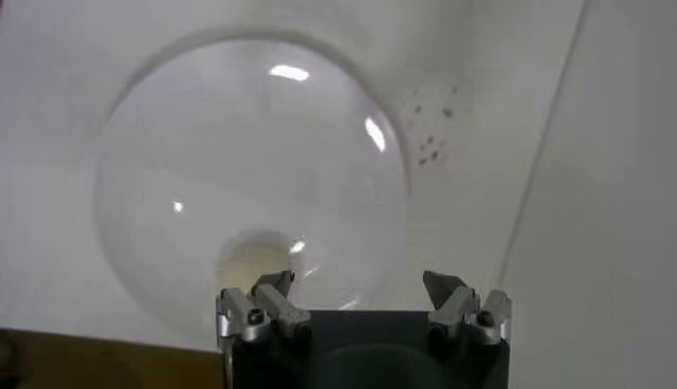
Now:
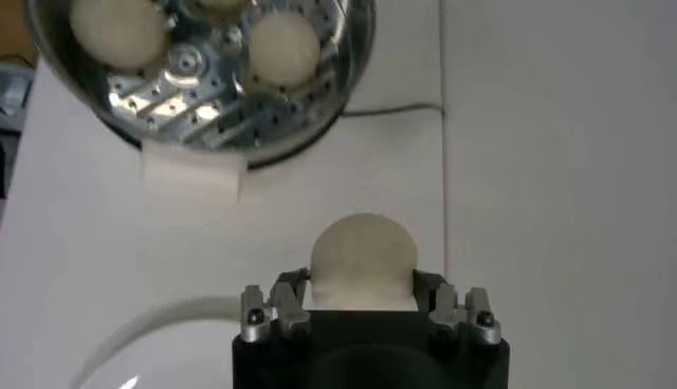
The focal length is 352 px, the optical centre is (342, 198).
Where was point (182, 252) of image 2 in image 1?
out of view
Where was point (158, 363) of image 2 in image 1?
[234, 87]
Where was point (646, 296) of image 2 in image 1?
out of view
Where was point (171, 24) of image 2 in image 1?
out of view
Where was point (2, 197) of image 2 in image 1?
out of view
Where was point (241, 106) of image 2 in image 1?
out of view
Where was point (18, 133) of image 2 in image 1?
out of view
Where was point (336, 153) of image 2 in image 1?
out of view
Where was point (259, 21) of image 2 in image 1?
out of view
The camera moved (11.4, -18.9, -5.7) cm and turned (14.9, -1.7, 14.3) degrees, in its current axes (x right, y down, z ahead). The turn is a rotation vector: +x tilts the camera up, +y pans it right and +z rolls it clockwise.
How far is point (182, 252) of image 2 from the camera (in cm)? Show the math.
Match in image 1: out of view, so can't triangulate
Depth ≈ 46.4 cm
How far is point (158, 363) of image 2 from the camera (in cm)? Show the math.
Match in image 1: (234, 87)
Lens distortion: small
With the camera's turn undone = (234, 87) rotated by (-14.9, 1.7, -14.3) degrees = (237, 209)
Shift in y = 209 − 363 = -154 px
Pixels from centre = 209 − 198 = 11 px
Depth = (focal length × move down − pixels from centre × move ahead) / shift = (352 × (-18.9) − 11 × (-5.7)) / (-154) = (-6652.8 − (-62.7)) / (-154) = -6590.1 / (-154) = 42.8 cm
